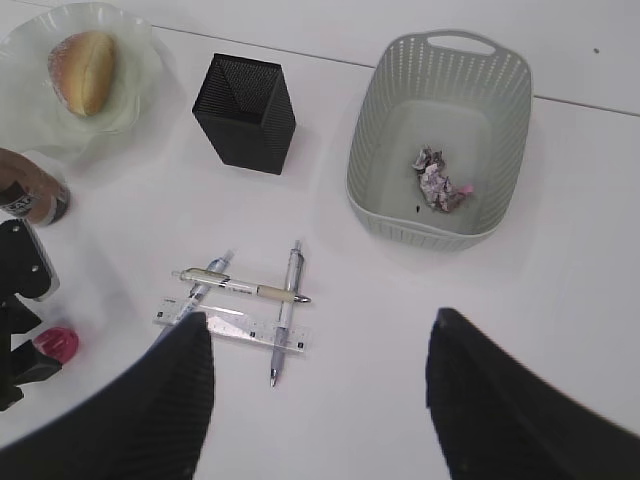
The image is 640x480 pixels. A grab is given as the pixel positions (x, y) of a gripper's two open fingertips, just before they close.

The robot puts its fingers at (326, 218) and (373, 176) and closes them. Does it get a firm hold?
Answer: Yes

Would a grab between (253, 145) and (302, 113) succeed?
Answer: No

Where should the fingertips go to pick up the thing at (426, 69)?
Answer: [[328, 166], [377, 158]]

